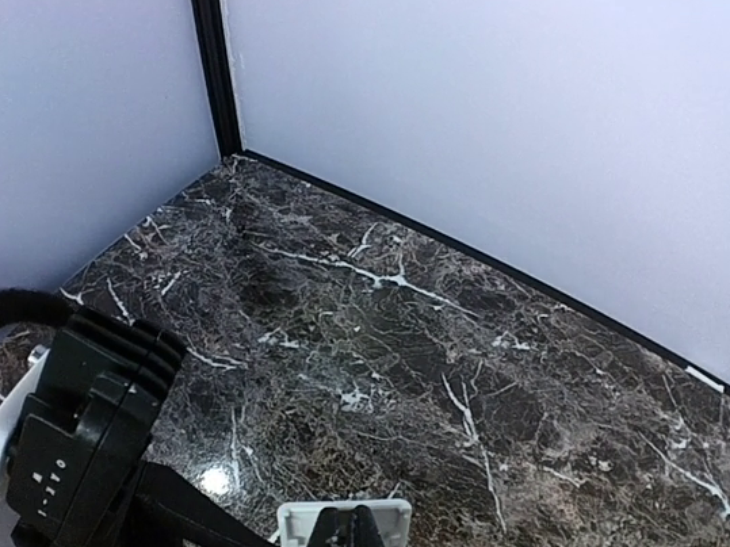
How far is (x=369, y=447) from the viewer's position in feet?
1.335

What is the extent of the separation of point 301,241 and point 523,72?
0.332m

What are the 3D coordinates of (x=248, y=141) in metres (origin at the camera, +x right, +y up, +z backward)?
(-0.193, 0.221, -0.738)

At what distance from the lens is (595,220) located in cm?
47.3

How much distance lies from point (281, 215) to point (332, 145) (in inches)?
4.94

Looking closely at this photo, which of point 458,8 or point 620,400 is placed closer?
point 458,8

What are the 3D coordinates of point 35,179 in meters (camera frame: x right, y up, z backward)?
(-0.410, 0.122, -0.472)

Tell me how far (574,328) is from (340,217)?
329 mm

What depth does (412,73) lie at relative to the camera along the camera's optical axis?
49.5 cm

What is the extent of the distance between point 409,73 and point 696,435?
52.5 cm

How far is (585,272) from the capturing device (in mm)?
523

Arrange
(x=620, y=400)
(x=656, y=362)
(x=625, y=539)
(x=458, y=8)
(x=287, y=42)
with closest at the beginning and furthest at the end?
(x=625, y=539), (x=458, y=8), (x=620, y=400), (x=656, y=362), (x=287, y=42)

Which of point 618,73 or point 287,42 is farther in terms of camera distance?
point 287,42

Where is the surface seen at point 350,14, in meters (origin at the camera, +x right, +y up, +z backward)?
(-0.014, 0.302, -0.484)

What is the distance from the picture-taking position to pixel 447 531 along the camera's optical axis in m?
0.355

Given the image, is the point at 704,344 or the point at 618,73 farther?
the point at 704,344

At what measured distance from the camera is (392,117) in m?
0.552

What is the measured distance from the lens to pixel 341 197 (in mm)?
646

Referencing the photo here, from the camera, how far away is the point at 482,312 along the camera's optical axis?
51.7cm

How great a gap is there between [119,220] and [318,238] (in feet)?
1.025

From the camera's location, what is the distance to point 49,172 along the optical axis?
48.7cm

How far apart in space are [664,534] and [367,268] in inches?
17.52

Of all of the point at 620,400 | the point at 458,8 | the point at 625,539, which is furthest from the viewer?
the point at 620,400
